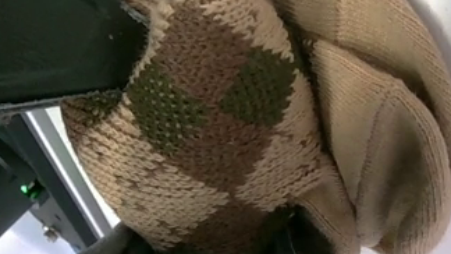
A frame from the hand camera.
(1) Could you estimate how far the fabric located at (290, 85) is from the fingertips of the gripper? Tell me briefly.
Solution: Right now, the fabric located at (290, 85) is 5.8cm from the gripper tips.
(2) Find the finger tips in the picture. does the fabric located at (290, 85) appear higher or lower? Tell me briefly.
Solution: The fabric located at (290, 85) is higher in the picture.
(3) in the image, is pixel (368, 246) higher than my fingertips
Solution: No.
